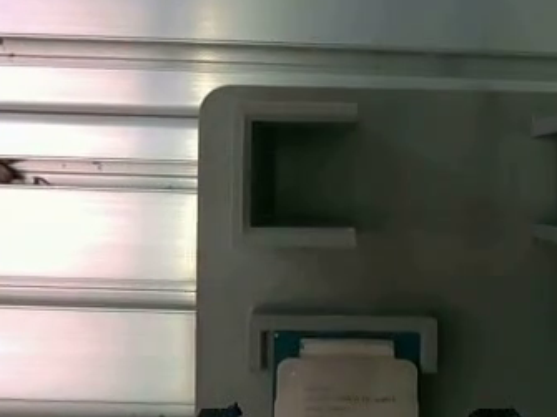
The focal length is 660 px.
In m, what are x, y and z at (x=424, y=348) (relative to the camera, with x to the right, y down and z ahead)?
(0.045, 0.043, 0.201)

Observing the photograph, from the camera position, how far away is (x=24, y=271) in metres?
0.22

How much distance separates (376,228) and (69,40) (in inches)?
4.66

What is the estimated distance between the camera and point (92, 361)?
0.22m

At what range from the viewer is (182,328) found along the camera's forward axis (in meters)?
0.22

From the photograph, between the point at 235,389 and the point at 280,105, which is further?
the point at 235,389

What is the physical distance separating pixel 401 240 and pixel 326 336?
39 mm

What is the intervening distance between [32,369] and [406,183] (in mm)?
138

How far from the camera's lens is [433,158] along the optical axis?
0.685 ft

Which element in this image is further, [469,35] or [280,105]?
[469,35]

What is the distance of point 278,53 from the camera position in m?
0.22

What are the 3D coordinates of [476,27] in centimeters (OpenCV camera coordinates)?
(6.6, -6.0, 21.3)

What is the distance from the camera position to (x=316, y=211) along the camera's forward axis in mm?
211

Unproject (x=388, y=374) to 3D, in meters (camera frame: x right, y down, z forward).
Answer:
(0.033, 0.050, 0.199)

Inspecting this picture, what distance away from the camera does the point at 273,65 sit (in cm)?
21.7

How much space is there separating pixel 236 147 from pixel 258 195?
0.061 ft

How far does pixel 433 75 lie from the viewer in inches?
8.47

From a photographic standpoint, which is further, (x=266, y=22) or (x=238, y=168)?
(x=266, y=22)

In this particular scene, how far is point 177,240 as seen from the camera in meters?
0.22

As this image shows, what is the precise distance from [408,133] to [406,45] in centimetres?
3.0
